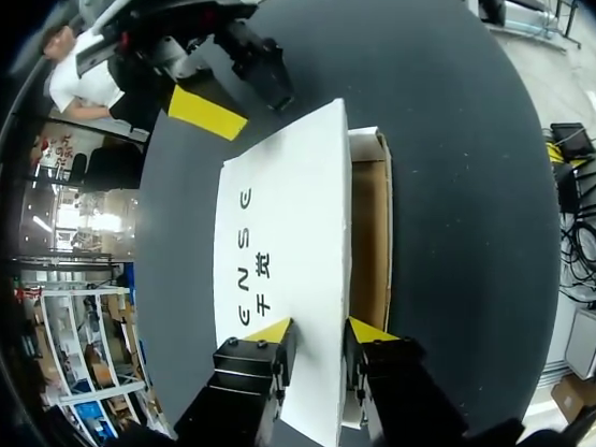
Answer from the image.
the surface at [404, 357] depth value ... 66 mm
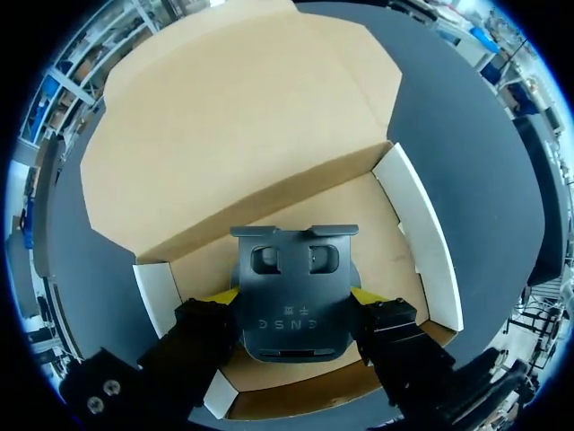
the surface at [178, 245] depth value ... 121 mm
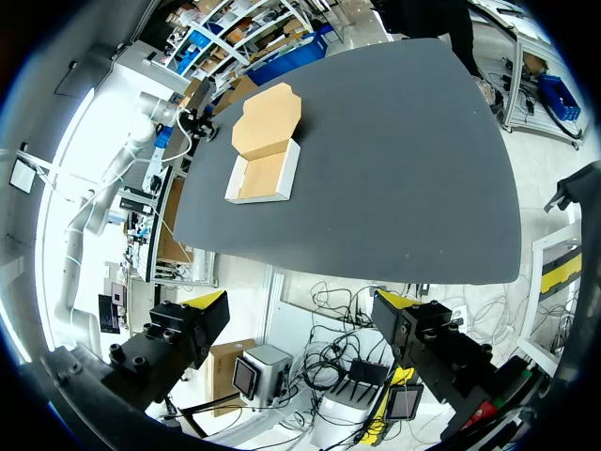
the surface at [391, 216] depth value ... 303 mm
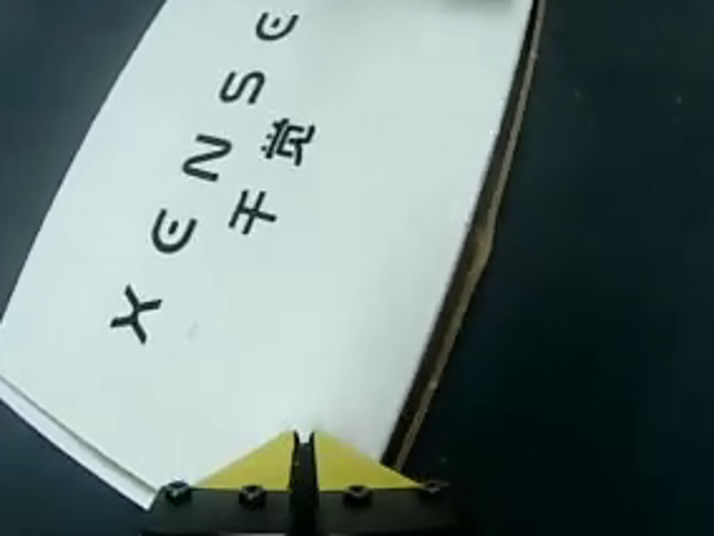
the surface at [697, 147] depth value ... 169 mm
